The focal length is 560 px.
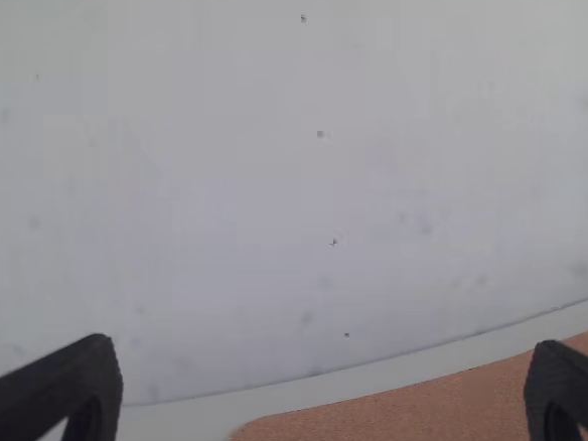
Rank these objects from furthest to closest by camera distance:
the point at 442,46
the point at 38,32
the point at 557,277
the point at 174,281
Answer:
the point at 557,277
the point at 174,281
the point at 442,46
the point at 38,32

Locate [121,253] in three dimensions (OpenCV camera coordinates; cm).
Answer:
(-23.4, 4.3, 71.7)

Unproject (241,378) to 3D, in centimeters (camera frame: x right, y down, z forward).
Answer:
(-8.1, 23.5, 80.5)

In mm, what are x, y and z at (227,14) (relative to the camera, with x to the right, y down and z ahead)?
(-84, -250, 628)

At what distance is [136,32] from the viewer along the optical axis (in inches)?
24.44

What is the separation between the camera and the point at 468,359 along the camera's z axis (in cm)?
47.3

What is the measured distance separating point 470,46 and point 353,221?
286 mm

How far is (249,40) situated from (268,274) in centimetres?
31.2

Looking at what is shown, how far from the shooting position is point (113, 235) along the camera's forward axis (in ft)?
2.319

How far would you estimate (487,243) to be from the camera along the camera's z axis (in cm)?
77.5

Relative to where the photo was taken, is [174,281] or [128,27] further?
[174,281]

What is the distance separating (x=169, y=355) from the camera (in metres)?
0.778

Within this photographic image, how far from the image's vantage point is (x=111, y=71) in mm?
634

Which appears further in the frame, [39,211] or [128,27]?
[39,211]

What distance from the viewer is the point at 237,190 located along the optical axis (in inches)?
27.82

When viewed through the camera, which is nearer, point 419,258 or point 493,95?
point 493,95

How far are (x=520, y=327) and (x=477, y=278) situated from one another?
299mm

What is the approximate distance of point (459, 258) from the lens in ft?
2.556

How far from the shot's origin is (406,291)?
787mm

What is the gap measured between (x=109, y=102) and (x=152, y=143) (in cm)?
8.0

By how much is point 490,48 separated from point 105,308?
644mm

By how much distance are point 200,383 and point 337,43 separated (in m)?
0.523

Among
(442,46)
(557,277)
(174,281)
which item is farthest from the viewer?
(557,277)
